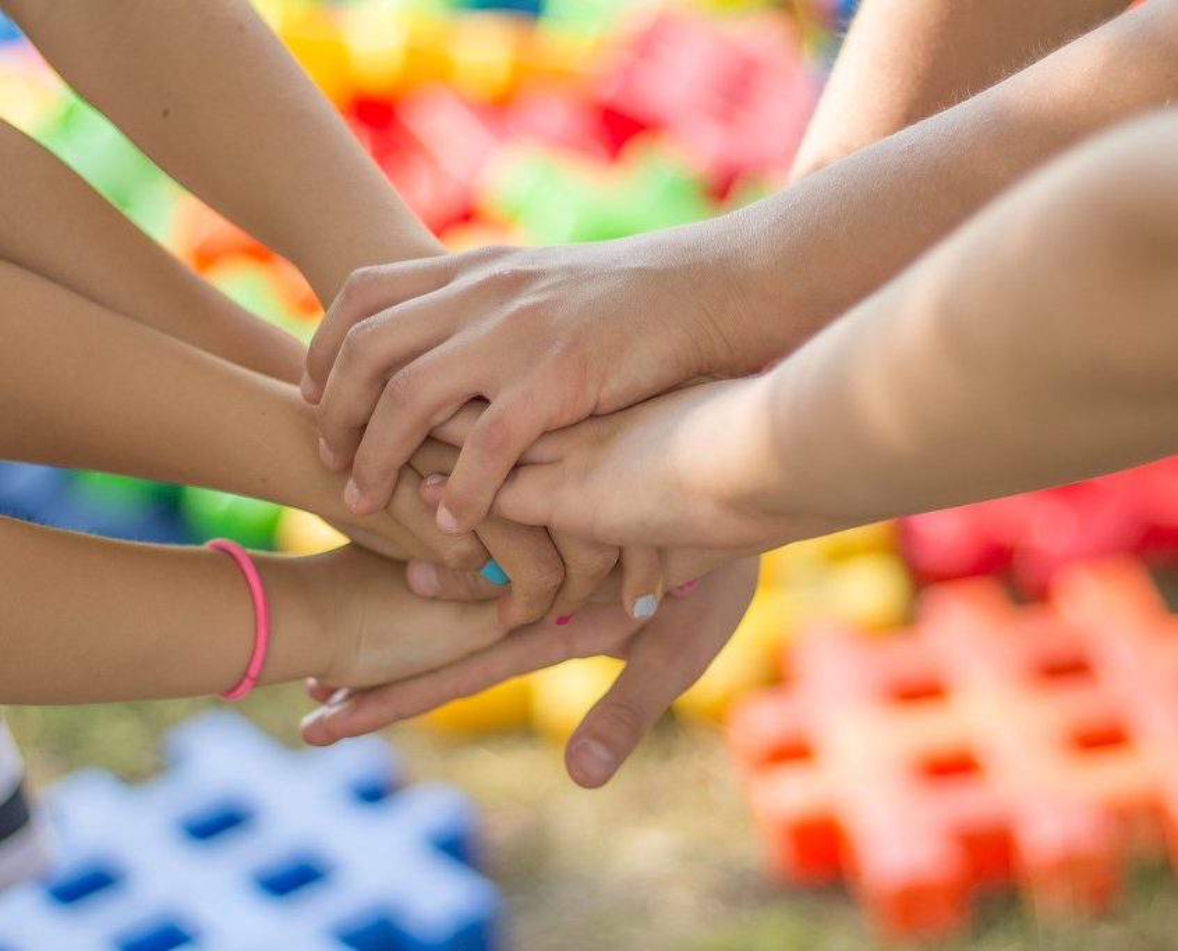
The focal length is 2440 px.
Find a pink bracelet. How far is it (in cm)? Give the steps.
Location: (257, 617)
Endpoints: (240, 545), (254, 686)
Apparent span = sqrt((254 - 240)**2 + (686 - 545)**2) = 142 px
Real span ~ 5.0 cm
Depth = focal length * real span / apparent span = 2440 * 5.0 / 142 = 85.9 cm
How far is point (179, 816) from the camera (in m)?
1.080
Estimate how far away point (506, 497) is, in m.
0.822
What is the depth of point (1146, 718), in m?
1.085
